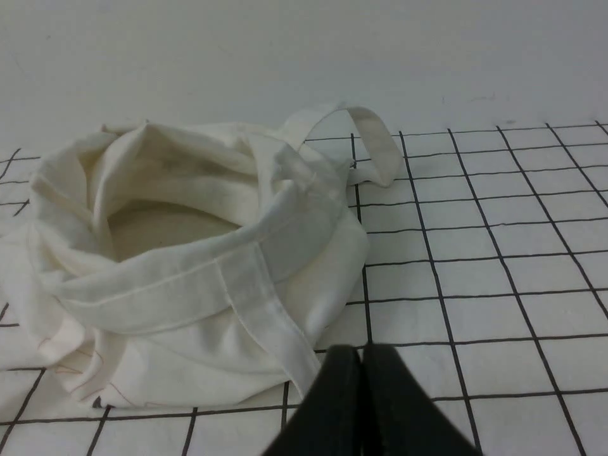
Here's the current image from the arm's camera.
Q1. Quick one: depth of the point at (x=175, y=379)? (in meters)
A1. 0.307

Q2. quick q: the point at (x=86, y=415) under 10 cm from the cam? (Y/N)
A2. N

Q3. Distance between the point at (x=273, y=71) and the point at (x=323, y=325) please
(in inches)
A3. 12.5

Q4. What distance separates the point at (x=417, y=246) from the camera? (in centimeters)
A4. 41.7

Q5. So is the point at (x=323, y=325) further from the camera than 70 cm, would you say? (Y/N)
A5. N

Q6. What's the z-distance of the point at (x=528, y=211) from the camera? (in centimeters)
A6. 44.4

